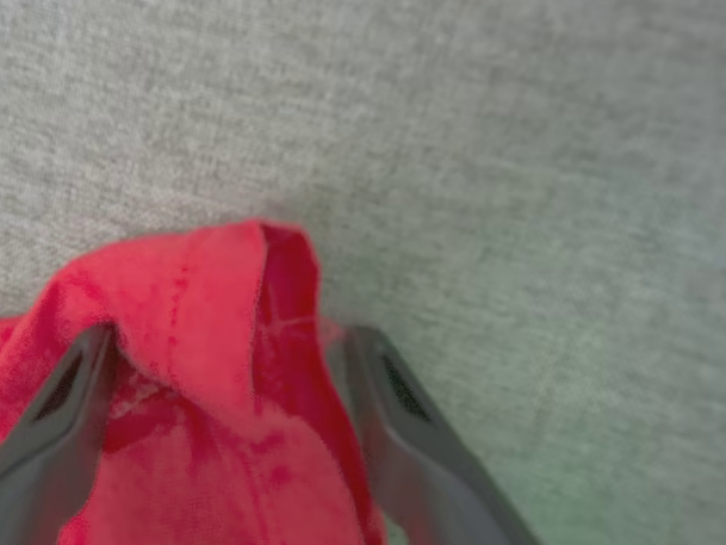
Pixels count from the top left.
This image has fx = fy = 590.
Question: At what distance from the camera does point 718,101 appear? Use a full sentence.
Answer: Looking through the camera, point 718,101 is about 9.7 centimeters away.

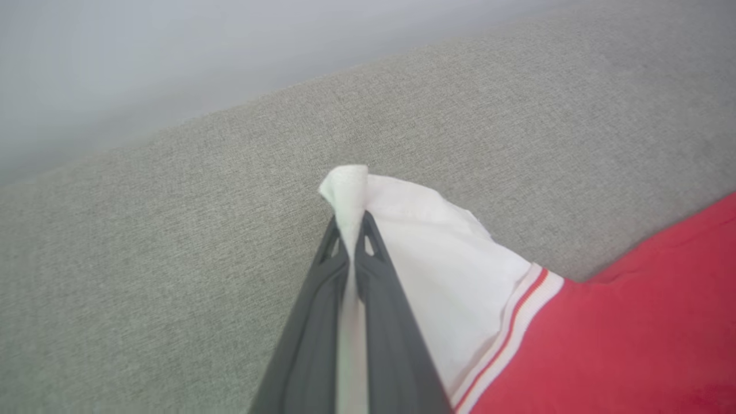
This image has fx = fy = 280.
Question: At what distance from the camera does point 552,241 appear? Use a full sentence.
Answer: Looking through the camera, point 552,241 is about 18.0 centimeters away.

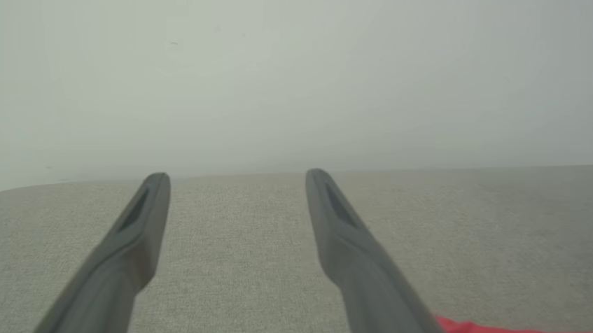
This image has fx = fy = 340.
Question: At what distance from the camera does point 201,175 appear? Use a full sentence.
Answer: Looking through the camera, point 201,175 is about 66.9 centimeters away.

